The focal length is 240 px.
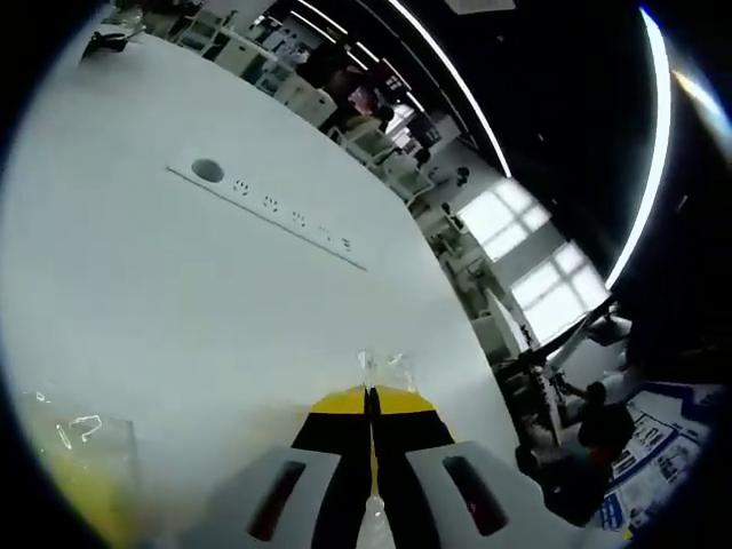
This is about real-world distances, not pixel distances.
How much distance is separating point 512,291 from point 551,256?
111.5 cm

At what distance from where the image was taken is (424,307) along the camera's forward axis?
452 mm

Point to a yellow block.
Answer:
[74, 464]

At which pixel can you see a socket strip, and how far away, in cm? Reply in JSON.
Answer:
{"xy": [269, 205], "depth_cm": 26.3}

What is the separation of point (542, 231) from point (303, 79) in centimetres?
495.3

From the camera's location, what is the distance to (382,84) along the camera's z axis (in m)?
2.374

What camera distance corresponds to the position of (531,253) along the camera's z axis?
416.7 centimetres

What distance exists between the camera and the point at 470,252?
15.385 ft

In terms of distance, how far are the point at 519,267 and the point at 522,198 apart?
1.651 m

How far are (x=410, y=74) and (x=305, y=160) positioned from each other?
616.9 cm

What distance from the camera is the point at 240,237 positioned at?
0.661ft

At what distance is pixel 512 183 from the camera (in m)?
4.740

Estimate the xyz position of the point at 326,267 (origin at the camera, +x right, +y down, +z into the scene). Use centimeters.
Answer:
(-5.3, -0.9, 28.4)

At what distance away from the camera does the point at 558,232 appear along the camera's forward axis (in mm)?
3845

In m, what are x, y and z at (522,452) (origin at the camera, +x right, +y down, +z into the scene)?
(0.348, 0.409, 0.361)

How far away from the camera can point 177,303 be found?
0.121 metres

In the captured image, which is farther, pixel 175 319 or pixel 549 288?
pixel 549 288

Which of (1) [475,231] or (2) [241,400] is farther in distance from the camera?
(1) [475,231]

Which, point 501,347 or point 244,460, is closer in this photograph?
point 244,460
